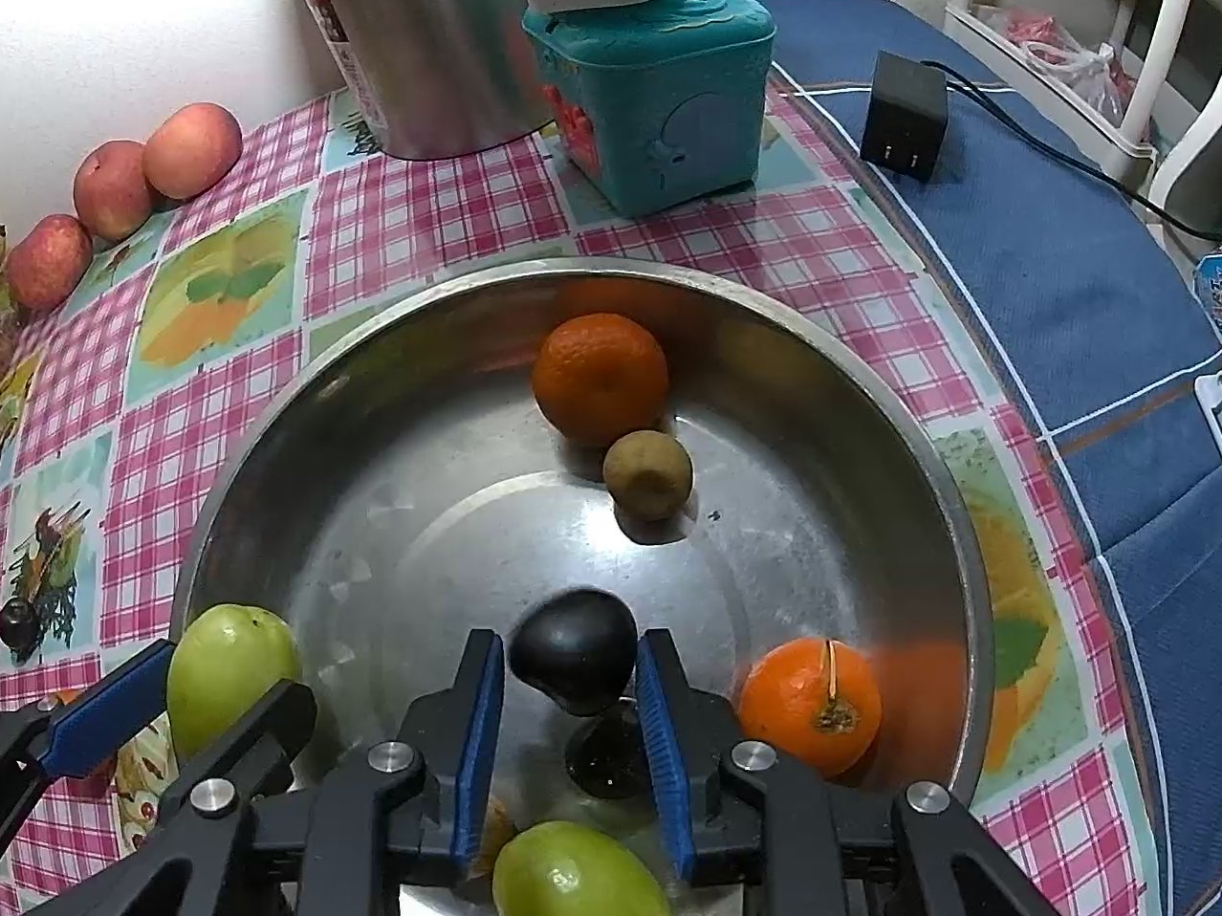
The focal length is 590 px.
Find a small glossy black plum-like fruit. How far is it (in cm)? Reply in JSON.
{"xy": [573, 650], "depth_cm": 11.3}
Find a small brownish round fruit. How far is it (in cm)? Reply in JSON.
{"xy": [646, 473], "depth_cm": 15.6}
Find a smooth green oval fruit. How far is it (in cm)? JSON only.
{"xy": [582, 908], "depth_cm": 10.8}
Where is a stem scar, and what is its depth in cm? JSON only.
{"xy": [837, 713], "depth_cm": 11.8}
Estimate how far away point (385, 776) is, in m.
0.073
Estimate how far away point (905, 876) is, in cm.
5.5
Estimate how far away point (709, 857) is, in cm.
6.4
